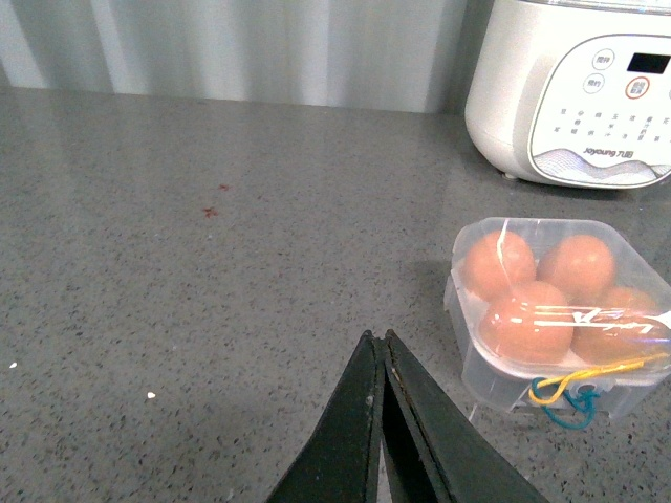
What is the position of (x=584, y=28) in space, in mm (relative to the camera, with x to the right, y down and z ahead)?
(209, -192, 348)

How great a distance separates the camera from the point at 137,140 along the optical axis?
19.83 inches

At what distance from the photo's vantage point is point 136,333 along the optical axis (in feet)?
0.801

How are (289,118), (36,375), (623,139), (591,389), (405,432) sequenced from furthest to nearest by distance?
(289,118) → (623,139) → (36,375) → (591,389) → (405,432)

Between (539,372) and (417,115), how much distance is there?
54.0cm

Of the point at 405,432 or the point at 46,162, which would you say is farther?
the point at 46,162

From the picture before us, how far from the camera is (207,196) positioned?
0.391 meters

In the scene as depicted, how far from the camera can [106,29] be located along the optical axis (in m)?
0.598

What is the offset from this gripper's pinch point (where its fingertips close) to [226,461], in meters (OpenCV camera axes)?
(-0.057, 0.069, 0.083)

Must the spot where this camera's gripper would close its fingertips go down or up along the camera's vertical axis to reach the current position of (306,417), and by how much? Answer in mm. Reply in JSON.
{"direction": "down", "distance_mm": 57}

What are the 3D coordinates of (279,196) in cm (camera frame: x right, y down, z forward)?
(-5.3, -5.8, 39.9)

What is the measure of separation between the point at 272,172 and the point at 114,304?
22.9 centimetres

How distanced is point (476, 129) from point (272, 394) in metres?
0.376

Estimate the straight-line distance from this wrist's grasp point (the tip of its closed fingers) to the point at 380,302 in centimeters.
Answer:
17.9

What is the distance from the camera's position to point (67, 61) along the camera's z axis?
0.626 meters

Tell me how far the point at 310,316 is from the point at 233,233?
0.386 feet

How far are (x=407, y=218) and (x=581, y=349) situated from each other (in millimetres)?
206

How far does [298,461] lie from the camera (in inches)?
2.43

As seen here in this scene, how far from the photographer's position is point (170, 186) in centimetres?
40.6

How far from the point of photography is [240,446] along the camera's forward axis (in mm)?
190

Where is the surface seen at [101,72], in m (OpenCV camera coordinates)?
(-0.357, -0.283, 0.633)

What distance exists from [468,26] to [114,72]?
1.719 feet

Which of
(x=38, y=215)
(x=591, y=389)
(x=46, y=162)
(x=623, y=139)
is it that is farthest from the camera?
(x=46, y=162)

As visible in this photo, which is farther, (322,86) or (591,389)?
(322,86)

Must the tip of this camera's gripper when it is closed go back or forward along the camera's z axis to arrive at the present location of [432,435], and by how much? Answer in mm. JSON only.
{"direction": "back", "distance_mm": 35}

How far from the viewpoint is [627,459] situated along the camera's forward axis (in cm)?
19.5
